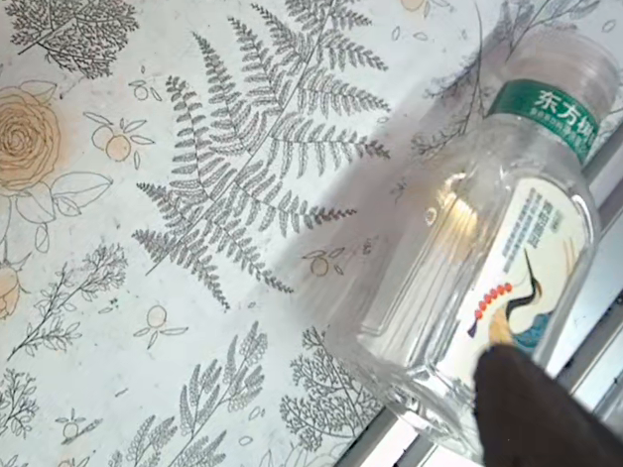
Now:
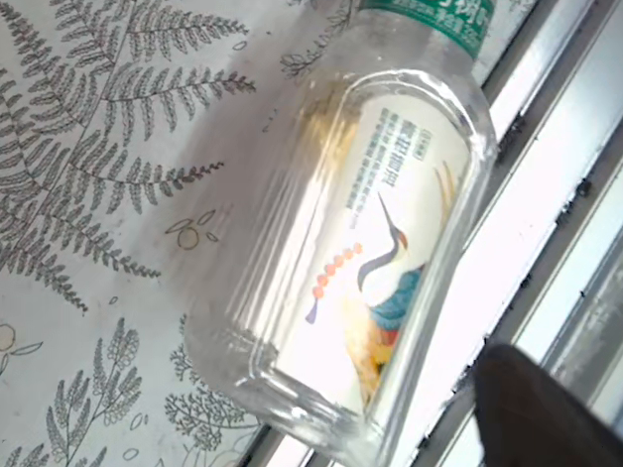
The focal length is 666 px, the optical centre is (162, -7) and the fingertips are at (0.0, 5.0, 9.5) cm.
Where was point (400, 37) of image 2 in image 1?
[539, 138]
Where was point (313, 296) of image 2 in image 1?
[474, 316]
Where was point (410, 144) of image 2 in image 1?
[548, 218]
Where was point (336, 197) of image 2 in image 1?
[493, 246]
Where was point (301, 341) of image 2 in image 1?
[458, 349]
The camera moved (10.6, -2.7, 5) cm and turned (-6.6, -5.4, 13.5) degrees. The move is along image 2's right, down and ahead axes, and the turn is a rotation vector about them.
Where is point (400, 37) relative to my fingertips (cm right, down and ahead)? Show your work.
Match in image 1: (539, 138)
Lens distortion: small
With the camera's turn undone = (539, 138) rotated by (6.6, 5.4, -13.5) degrees = (638, -37)
Shift in x = 638 - 400 = 238 px
Pixels from centre = 638 - 162 = 476 px
Depth = (focal length * move right - pixels from centre * move ahead) / shift = (666 * 10.6 - 476 * 5) / 238 = (7059.6 - 2380) / 238 = 4679.6 / 238 = 19.7 cm
Right of the camera = (x - centre x) * depth / focal length = (400 - 162) * 19.7 / 666 = 7.0 cm
Down from the camera = (y - centre y) * depth / focal length = (37 - (-7)) * 19.7 / 666 = 1.3 cm
From the fingertips = (right, down, depth) - fingertips = (7.0, 1.3, 19.7) - (0.0, 5.0, 9.5) = (7.0, -3.7, 10.2) cm
Would closing now pinch that exact spot? no
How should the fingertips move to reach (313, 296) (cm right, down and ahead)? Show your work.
Match in image 1: (474, 316)
Lens distortion: small
With the camera's turn undone = (474, 316) rotated by (6.6, 5.4, -13.5) degrees = (599, 153)
Shift in x = 599 - 313 = 286 px
Pixels from centre = 599 - 162 = 437 px
Depth = (focal length * move right - pixels from centre * move ahead) / shift = (666 * 10.6 - 437 * 5) / 286 = (7059.6 - 2185) / 286 = 4874.6 / 286 = 17.0 cm
Right of the camera ≈ 3.9 cm
Down from the camera ≈ 7.3 cm
From the fingertips = (right, down, depth) - fingertips = (3.9, 7.3, 17.0) - (0.0, 5.0, 9.5) = (3.9, 2.3, 7.5) cm
Would closing now pinch that exact spot? no
